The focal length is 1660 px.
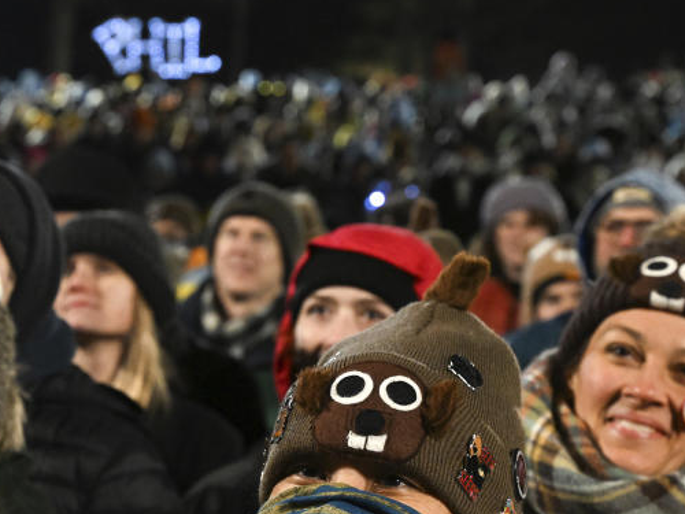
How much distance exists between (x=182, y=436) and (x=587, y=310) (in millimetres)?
1531

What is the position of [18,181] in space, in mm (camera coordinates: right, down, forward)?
(-777, -181, 3958)

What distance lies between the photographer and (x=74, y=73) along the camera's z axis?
38.9 m

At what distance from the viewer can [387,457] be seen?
2.33 metres

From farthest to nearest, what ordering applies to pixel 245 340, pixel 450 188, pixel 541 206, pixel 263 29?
pixel 263 29 > pixel 450 188 > pixel 541 206 > pixel 245 340

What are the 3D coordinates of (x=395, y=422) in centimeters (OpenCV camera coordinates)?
(7, 24, 236)

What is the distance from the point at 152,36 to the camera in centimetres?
2921

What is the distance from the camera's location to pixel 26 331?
3.76 metres

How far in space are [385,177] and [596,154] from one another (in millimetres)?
1971

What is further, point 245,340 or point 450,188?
point 450,188

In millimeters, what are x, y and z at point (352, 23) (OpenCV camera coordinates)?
(251, -5891, 42363)

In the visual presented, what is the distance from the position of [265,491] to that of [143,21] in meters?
36.7

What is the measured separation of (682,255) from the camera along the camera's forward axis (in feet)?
11.1

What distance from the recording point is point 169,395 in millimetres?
4602

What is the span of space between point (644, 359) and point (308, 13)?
3946 centimetres

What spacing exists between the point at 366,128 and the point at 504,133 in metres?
4.15

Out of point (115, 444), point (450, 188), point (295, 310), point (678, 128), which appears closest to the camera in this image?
point (115, 444)

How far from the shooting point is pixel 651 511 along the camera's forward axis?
9.92ft

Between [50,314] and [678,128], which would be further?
[678,128]

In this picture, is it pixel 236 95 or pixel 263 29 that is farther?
pixel 263 29

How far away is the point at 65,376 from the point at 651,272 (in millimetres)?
1274

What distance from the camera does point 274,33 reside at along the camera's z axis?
41933 mm

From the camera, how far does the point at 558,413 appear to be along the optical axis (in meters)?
3.26
